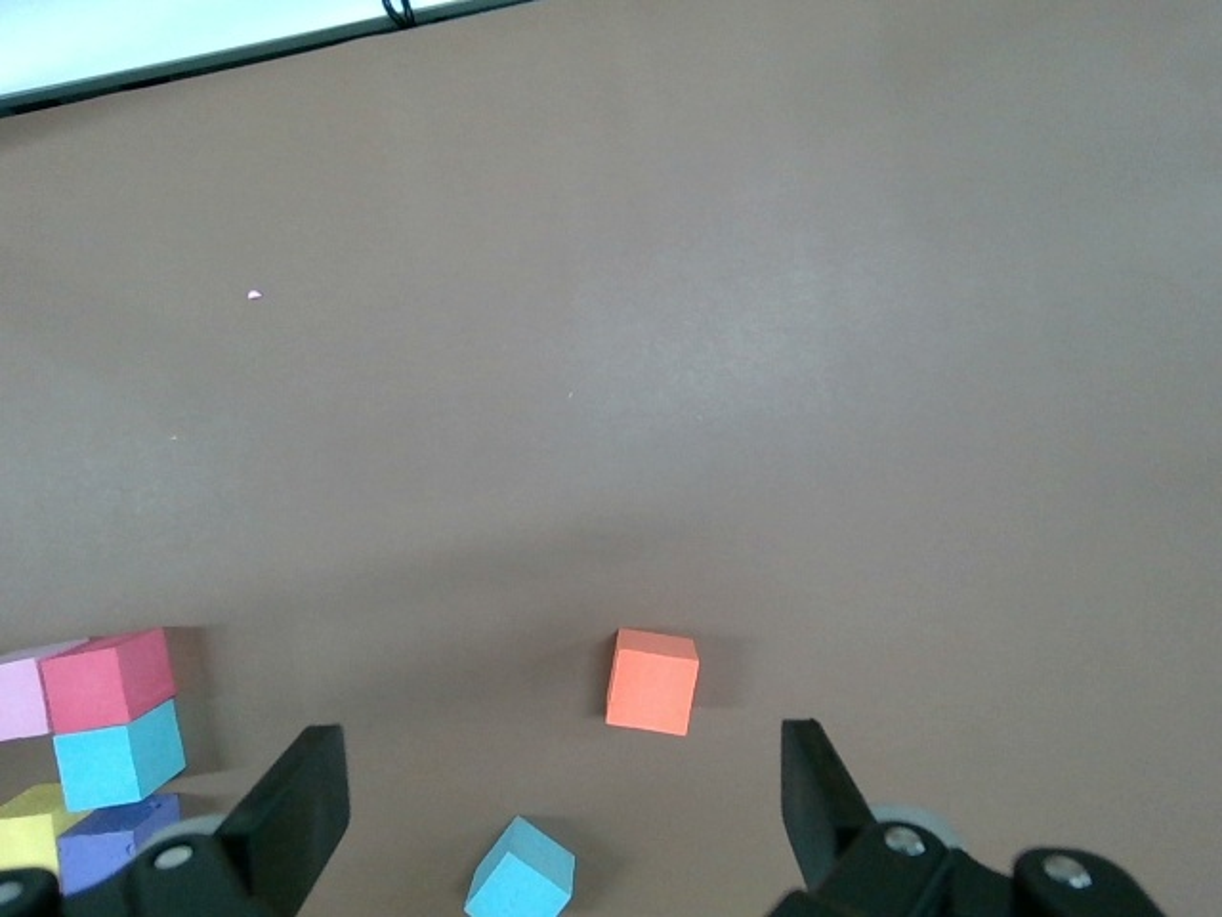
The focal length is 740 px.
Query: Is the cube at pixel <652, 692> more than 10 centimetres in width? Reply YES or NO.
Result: NO
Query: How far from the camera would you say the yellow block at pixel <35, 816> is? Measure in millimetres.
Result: 572 millimetres
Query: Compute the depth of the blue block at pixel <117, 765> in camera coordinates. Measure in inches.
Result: 22.0 inches
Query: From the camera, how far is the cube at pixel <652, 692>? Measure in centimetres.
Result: 55.5 centimetres
